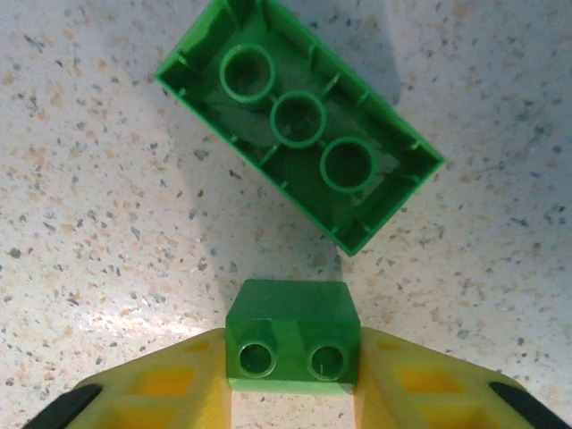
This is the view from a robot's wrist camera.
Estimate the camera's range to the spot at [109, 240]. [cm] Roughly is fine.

11 cm.

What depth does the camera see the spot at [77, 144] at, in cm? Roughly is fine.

11 cm.

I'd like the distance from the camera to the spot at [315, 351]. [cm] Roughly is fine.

8 cm.

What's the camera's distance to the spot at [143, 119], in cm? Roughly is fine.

11 cm.

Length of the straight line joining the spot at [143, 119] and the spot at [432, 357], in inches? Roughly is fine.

4 in.

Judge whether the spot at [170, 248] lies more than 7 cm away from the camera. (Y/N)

Y.

